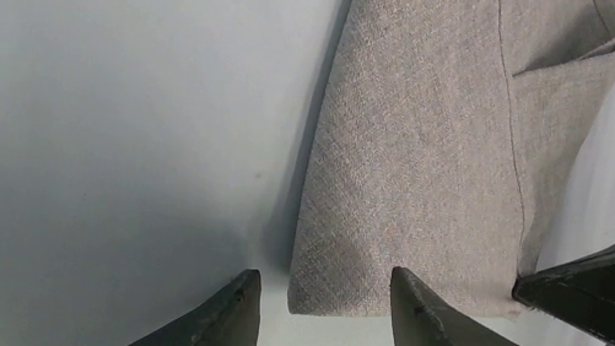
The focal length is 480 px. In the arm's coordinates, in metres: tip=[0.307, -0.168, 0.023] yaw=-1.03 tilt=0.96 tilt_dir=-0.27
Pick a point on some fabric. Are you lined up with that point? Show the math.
Fabric: at (487, 37)
Spot straight below the gripper: (284, 265)
Gap right in the picture ≈ 0.128 m
Gap up in the picture ≈ 0.079 m
Picture right, in the arm's axes = (cos(yaw), sin(yaw)) = (cos(-1.03), sin(-1.03)) = (0.515, -0.857)
Picture up, in the arm's axes = (-sin(yaw), cos(yaw)) = (0.857, 0.515)
Move = gap right · picture right + gap up · picture up = 0.128 · (0.515, -0.857) + 0.079 · (0.857, 0.515) = (0.134, -0.069) m
New position = tip + move = (0.307, -0.168) + (0.134, -0.069) = (0.441, -0.237) m
Distance to move = √(0.134² + (-0.069)²) = 0.151 m
Lined up (within 0.02 m)? 0.151 ≥ 0.02, so no
